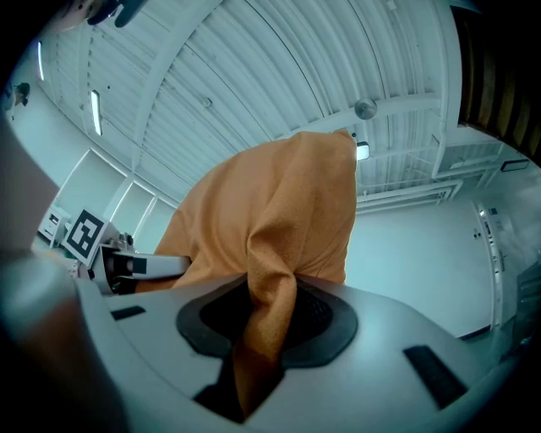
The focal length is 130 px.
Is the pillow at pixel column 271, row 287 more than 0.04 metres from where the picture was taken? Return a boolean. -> True
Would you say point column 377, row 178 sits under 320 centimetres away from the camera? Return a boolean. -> True
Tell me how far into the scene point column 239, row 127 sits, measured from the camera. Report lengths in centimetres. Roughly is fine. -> ~149 centimetres
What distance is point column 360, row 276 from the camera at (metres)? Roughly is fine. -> ~1.53 metres
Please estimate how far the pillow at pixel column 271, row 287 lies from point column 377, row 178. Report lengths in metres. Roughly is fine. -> ~2.40 metres
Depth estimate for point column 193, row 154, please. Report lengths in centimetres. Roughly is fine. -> ~200 centimetres
